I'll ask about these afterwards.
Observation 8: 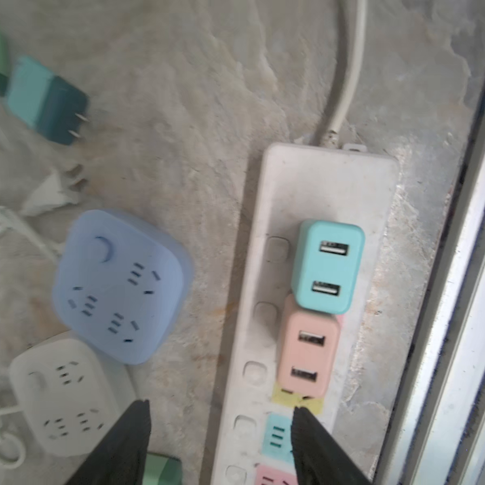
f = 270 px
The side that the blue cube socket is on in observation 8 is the left.
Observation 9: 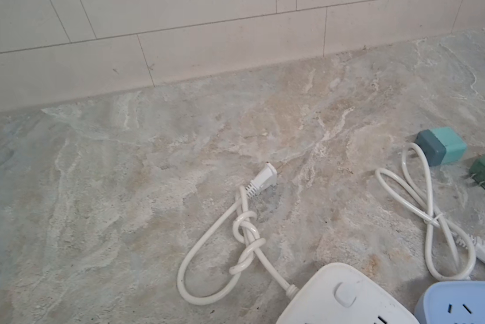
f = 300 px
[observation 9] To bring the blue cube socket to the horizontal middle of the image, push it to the left.
